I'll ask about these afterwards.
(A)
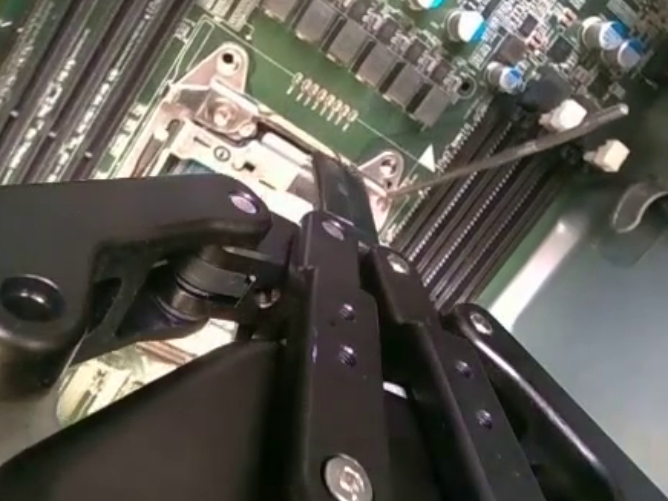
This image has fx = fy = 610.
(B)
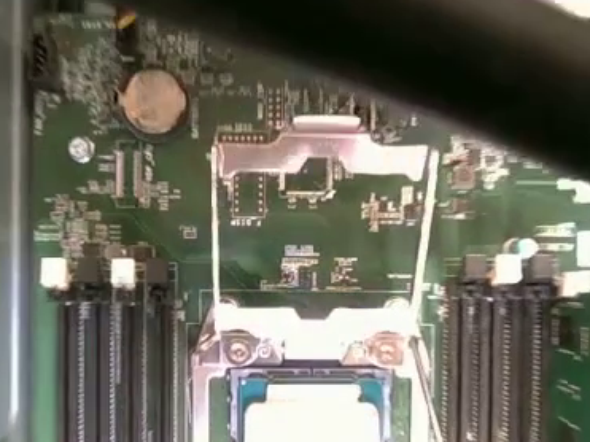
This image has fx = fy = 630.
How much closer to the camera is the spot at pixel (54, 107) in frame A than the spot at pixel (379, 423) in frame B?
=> 43 mm
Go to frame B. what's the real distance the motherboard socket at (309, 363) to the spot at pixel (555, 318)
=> about 78 mm
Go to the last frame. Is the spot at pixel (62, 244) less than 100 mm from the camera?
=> no
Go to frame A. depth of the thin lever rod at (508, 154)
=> about 179 mm
